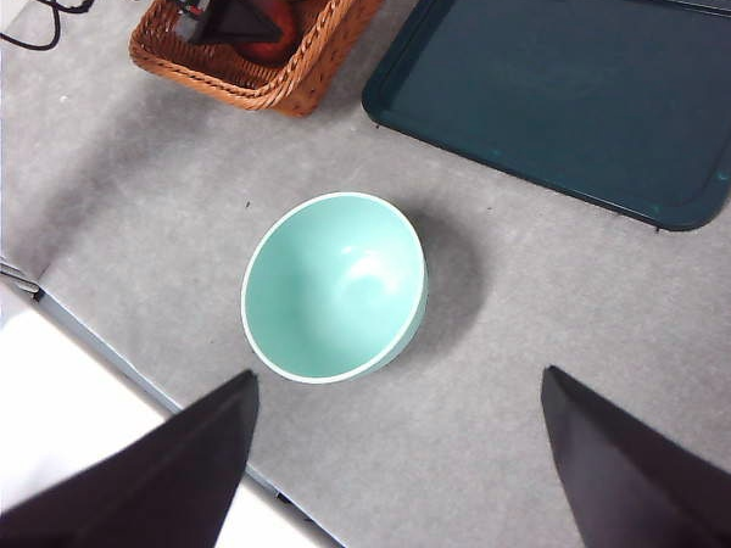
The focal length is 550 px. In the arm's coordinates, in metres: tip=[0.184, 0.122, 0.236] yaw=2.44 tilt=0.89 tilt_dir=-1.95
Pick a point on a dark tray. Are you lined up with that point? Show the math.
Dark tray: at (573, 79)
Going straight down, the gripper lands at: (543, 470)
Offset right in the picture ~ 0.051 m
Offset up in the picture ~ 0.250 m
Picture right, in the arm's axes = (cos(yaw), sin(yaw)) = (cos(2.44), sin(2.44)) = (-0.764, 0.645)
Picture up, in the arm's axes = (-sin(yaw), cos(yaw)) = (-0.645, -0.764)
Move = offset right * picture right + offset up * picture up = 0.051 * (-0.764, 0.645) + 0.250 * (-0.645, -0.764) = (-0.200, -0.158) m
New position = tip + move = (0.184, 0.122) + (-0.200, -0.158) = (-0.016, -0.036) m
Distance to move = sqrt((-0.200)**2 + (-0.158)**2) = 0.255 m
Lined up (within 0.02 m)? 0.255 >= 0.02, so no
